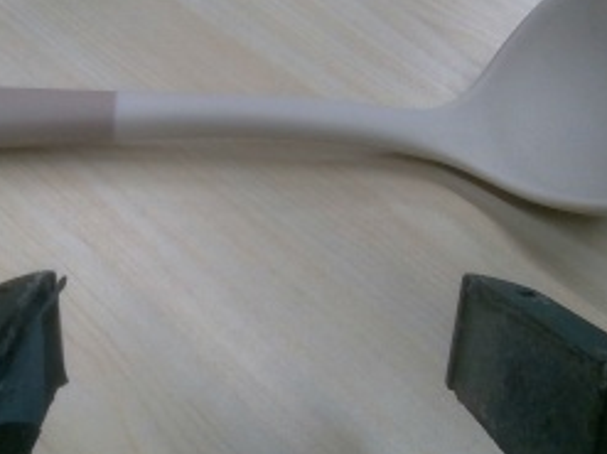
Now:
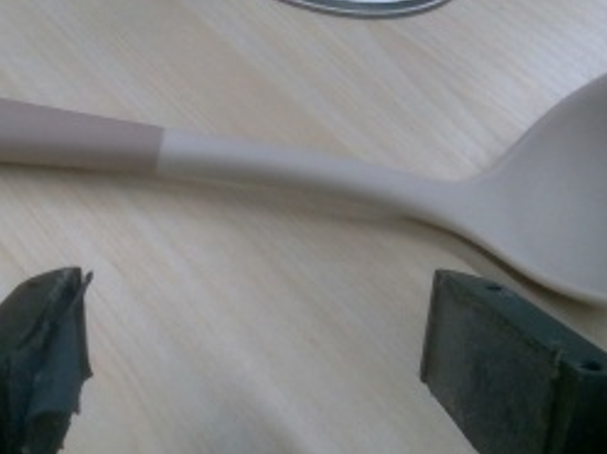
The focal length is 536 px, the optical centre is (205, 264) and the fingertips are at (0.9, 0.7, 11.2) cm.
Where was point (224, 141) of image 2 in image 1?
[182, 97]
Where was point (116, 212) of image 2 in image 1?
[80, 186]
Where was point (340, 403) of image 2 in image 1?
[334, 351]
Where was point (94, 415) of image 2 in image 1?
[77, 394]
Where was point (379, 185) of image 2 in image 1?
[351, 122]
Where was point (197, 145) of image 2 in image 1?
[154, 105]
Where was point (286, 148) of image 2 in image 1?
[248, 96]
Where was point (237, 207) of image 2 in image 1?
[205, 165]
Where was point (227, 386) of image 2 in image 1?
[213, 348]
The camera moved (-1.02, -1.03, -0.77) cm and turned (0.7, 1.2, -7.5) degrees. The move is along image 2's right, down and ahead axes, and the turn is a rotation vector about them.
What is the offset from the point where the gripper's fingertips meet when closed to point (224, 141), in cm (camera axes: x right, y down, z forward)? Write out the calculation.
In image 1: (182, 97)
Lens distortion: small
With the camera's turn undone = (182, 97) rotated by (-0.7, -1.2, 7.5) degrees = (192, 102)
Disparity in y = 102 - 141 = -39 px
Pixels from centre = 102 - 264 = -162 px
Depth = (focal length * move down - pixels from centre * move ahead) / disparity = (536 * (-1.03) - (-162) * (-0.77)) / (-39) = (-552.08 - 124.74) / (-39) = -676.82 / (-39) = 17.4 cm
Right of the camera = (x - centre x) * depth / focal length = (224 - 205) * 17.4 / 536 = 0.6 cm
Down from the camera = (y - centre y) * depth / focal length = (141 - 264) * 17.4 / 536 = -4.0 cm
Offset = (right, down, depth) - fingertips = (0.6, -4.0, 17.4) - (0.9, 0.7, 11.2) = (-0.3, -4.7, 6.2) cm
Between the fingers? no
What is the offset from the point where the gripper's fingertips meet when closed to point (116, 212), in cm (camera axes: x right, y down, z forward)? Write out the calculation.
In image 1: (80, 186)
Lens distortion: small
With the camera's turn undone = (80, 186) rotated by (-0.7, -1.2, 7.5) degrees = (79, 176)
Disparity in x = 79 - 116 = -37 px
Pixels from centre = 79 - 205 = -126 px
Depth = (focal length * move right - pixels from centre * move ahead) / disparity = (536 * (-1.02) - (-126) * (-0.77)) / (-37) = (-546.72 - 97.02) / (-37) = -643.74 / (-37) = 17.4 cm
Right of the camera = (x - centre x) * depth / focal length = (116 - 205) * 17.4 / 536 = -2.9 cm
Down from the camera = (y - centre y) * depth / focal length = (212 - 264) * 17.4 / 536 = -1.7 cm
Offset = (right, down, depth) - fingertips = (-2.9, -1.7, 17.4) - (0.9, 0.7, 11.2) = (-3.8, -2.4, 6.2) cm
Between the fingers? no
